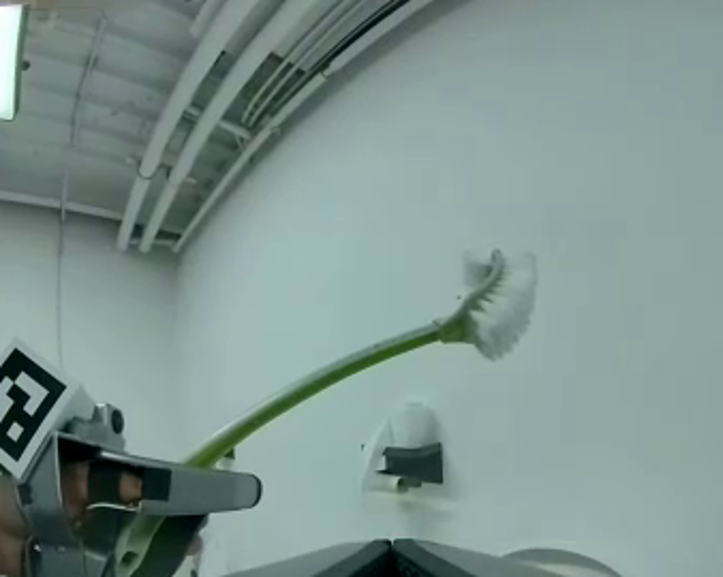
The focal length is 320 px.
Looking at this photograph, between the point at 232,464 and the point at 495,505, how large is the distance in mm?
1193

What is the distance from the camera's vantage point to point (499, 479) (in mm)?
496

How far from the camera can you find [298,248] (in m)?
1.203

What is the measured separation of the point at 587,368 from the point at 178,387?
7.281 ft

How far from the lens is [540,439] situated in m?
0.471

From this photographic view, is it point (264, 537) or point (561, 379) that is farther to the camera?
point (264, 537)

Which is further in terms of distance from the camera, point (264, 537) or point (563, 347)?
point (264, 537)

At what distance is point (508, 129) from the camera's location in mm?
702

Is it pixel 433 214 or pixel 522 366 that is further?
pixel 433 214

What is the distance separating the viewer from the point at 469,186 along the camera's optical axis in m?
0.737

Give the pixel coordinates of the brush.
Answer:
[341,375]

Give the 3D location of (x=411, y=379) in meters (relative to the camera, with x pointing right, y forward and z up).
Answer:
(0.113, 0.711, -0.205)

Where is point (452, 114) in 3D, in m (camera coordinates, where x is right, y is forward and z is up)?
(0.227, 0.837, 0.474)

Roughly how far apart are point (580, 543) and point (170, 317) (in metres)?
2.669

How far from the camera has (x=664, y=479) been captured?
1.000 feet

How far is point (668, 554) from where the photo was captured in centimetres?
24.9

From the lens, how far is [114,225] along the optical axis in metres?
2.289

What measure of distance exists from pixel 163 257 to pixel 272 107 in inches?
61.64
